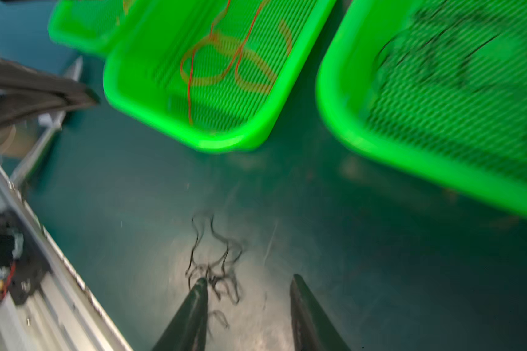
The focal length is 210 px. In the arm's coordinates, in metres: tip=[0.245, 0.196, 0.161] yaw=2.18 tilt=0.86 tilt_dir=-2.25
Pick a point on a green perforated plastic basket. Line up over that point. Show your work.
Green perforated plastic basket: at (428, 78)
Spot straight below the gripper: (286, 269)
Gap right in the picture: about 0.176 m
Gap up in the picture: about 0.192 m
Picture right, in the arm's axes = (cos(yaw), sin(yaw)) = (cos(2.18), sin(2.18)) = (-0.572, 0.820)
Picture up, in the arm's axes = (-sin(yaw), cos(yaw)) = (-0.820, -0.572)
Move = gap right * picture right + gap up * picture up = 0.176 * (-0.572, 0.820) + 0.192 * (-0.820, -0.572) = (-0.258, 0.034) m
Goal = tip + move = (0.245, 0.196) + (-0.258, 0.034) = (-0.013, 0.230) m
Distance to move = sqrt((-0.258)^2 + 0.034^2) = 0.260 m
Lined up before moving (within 0.02 m)? 0.260 >= 0.02, so no
